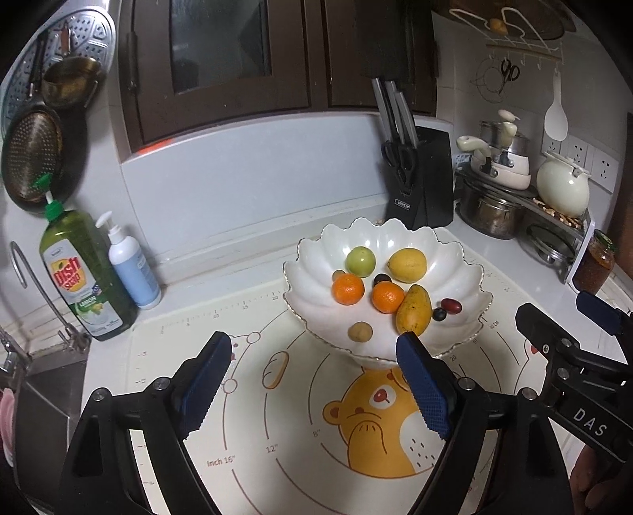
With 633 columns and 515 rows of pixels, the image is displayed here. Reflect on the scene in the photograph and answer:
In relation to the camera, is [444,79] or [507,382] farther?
[444,79]

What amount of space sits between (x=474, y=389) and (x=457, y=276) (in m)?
0.318

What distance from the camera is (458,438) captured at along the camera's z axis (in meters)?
0.048

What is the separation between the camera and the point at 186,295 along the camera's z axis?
39.8 centimetres

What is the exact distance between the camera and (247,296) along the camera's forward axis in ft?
1.270

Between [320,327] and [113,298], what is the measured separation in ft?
1.102

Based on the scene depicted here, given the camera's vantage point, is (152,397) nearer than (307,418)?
Yes

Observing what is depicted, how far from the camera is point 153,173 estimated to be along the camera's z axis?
319mm

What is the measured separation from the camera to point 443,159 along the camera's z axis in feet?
1.329

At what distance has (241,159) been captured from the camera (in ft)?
1.241

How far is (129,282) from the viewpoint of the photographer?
1.062 ft

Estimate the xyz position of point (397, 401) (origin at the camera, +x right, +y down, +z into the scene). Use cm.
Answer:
(9.6, 14.9, 23.6)

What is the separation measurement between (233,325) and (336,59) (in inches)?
21.98

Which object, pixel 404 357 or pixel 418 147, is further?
pixel 418 147

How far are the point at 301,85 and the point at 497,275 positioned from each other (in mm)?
550

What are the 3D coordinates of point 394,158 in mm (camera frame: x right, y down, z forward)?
(156, -214, 419)

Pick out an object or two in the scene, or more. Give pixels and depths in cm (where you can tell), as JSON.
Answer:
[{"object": "small brown fruit", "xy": [360, 331], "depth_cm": 28.7}, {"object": "black knife block", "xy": [423, 174], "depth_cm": 40.4}, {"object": "dark berry", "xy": [439, 314], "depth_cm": 30.4}, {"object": "pump bottle", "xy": [133, 266], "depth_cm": 31.5}, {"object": "dark plum", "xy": [381, 278]}, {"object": "white scalloped bowl", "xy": [380, 229], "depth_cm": 41.9}]

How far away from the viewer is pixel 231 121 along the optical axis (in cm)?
38.0
